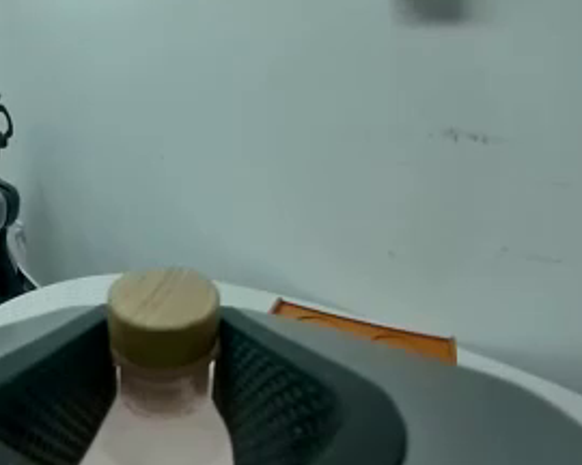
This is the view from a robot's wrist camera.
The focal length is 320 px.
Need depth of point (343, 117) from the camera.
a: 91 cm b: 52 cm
b
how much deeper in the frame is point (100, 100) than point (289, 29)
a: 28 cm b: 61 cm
a
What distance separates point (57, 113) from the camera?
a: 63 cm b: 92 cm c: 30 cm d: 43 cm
b
